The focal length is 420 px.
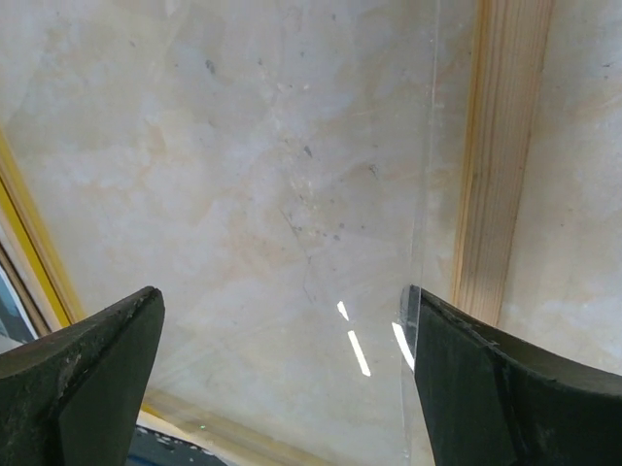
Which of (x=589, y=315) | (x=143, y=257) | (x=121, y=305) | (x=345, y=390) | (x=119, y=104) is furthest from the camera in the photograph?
(x=143, y=257)

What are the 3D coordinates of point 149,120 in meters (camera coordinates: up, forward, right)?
(0.057, 0.211, -0.083)

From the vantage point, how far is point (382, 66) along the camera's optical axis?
15.1 centimetres

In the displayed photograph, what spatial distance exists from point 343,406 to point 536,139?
0.187 metres

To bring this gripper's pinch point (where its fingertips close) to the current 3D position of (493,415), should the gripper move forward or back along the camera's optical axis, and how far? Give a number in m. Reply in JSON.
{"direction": "back", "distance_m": 0.064}

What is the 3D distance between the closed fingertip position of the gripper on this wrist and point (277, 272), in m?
0.076

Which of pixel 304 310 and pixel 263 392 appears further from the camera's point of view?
pixel 263 392

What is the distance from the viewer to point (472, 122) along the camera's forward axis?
5.81 inches

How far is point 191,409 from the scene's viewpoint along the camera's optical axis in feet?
1.132

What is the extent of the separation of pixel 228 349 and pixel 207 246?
8.3 centimetres

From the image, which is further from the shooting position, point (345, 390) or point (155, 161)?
point (345, 390)

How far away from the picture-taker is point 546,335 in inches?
6.88

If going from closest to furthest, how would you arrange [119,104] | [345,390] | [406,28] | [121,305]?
[121,305], [406,28], [119,104], [345,390]

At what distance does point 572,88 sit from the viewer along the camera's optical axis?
13.1cm

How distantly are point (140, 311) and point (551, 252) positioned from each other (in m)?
0.144

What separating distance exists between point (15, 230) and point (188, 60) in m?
0.214

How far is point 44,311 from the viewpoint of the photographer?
39.3 centimetres

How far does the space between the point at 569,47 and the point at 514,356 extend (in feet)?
0.314

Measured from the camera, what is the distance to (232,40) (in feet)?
0.559

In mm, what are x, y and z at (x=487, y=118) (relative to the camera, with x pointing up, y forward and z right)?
(39, 144, 60)

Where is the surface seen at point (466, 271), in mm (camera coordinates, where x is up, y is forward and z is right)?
(-16, 176, 64)

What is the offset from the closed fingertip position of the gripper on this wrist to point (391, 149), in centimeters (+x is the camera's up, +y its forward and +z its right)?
(5.4, 1.6, 4.1)

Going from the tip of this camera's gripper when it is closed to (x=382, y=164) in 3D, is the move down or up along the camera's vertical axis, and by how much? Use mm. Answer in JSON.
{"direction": "up", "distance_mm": 49}

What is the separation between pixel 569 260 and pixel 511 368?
0.096m

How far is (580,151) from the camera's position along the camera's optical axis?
0.138 meters

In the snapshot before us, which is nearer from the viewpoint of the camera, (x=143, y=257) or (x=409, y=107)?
(x=409, y=107)

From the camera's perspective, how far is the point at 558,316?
0.168m
